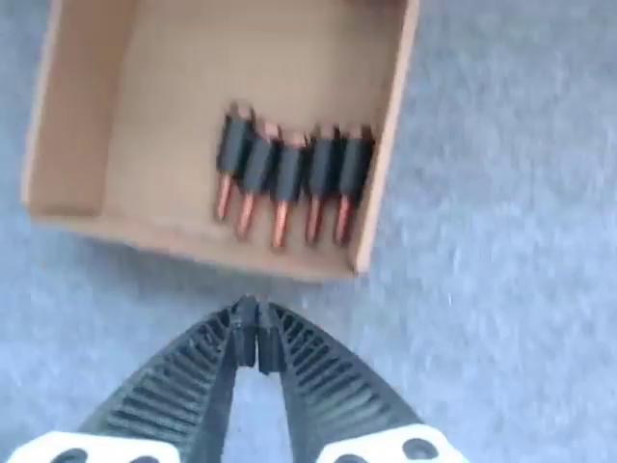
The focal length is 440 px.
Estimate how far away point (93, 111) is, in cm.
27.4
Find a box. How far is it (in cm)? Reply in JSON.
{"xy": [78, 116], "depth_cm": 26.1}
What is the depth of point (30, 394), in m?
0.307
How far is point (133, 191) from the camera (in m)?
0.296
